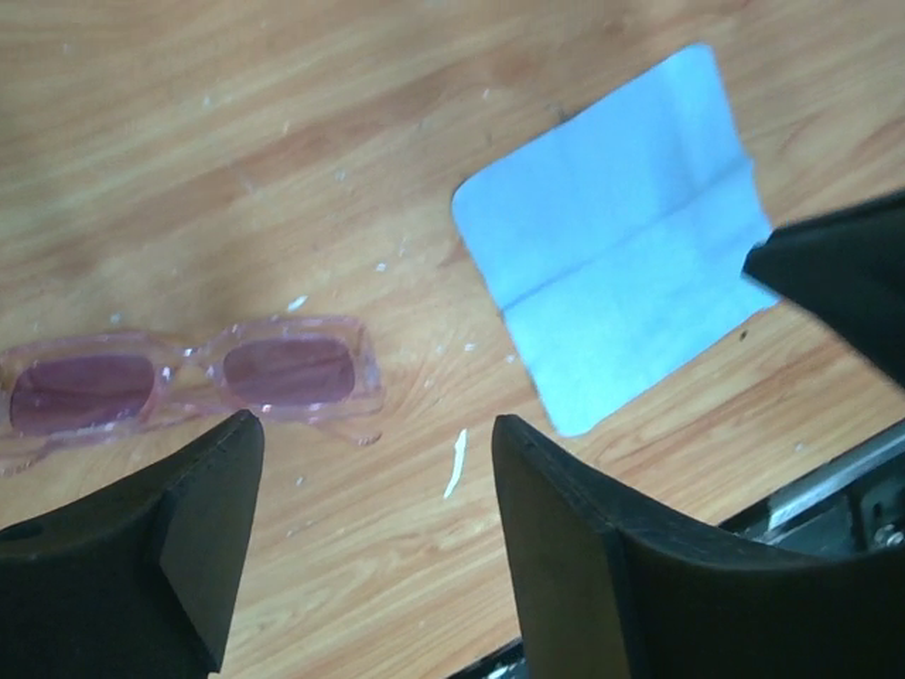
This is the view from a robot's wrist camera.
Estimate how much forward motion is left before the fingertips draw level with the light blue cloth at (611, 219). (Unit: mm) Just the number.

141

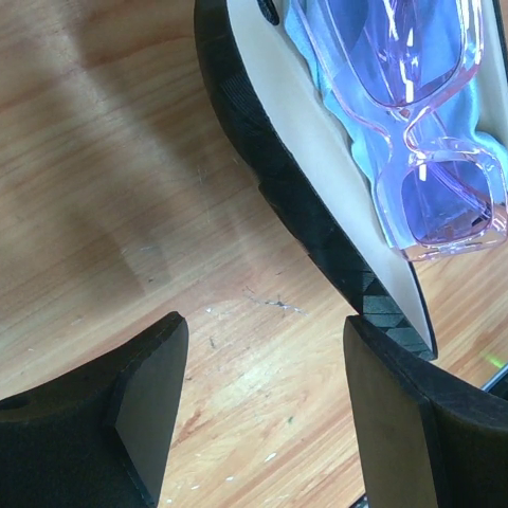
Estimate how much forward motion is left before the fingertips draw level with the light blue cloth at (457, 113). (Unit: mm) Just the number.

54

